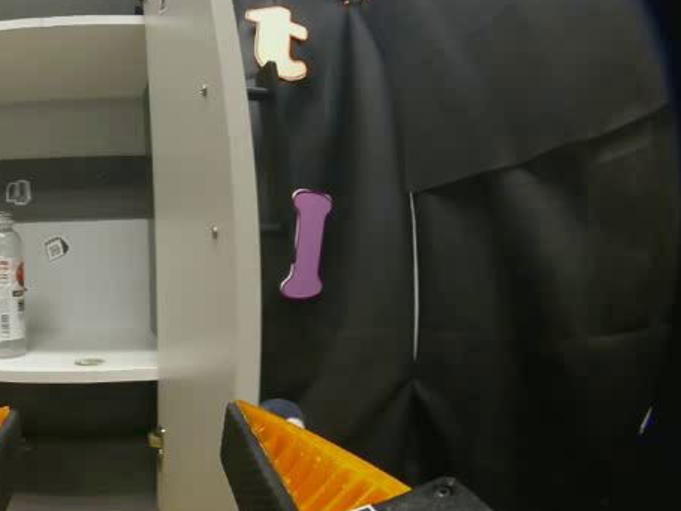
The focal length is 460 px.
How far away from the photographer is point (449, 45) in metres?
1.08

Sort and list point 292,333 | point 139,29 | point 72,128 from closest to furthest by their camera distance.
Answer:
point 139,29, point 72,128, point 292,333

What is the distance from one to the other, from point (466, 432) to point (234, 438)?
1188mm

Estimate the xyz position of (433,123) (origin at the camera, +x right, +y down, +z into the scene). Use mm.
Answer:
(306, -396, 1205)

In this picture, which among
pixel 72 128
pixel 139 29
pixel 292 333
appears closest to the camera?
pixel 139 29

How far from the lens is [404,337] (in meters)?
1.32

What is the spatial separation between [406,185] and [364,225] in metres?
0.21

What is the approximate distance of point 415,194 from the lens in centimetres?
130.6

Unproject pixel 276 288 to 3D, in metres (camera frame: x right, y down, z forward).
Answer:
(-0.162, 0.091, 1.121)

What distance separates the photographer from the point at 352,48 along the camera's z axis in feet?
4.16

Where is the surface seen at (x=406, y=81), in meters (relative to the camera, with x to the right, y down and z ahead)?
(0.260, -0.558, 1.253)

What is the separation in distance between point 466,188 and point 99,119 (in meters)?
0.91

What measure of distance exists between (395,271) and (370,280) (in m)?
0.09

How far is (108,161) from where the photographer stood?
0.68 m

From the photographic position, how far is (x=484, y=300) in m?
1.13

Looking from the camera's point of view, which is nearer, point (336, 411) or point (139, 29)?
point (139, 29)

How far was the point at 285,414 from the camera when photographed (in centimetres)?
61.9

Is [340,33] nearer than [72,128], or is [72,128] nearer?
[72,128]

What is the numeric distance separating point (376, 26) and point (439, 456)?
1.45 m

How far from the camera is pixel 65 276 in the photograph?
2.122ft

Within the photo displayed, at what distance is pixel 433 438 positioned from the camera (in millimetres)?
1226

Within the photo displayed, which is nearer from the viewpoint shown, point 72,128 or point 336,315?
point 72,128

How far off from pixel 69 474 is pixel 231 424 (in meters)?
0.54
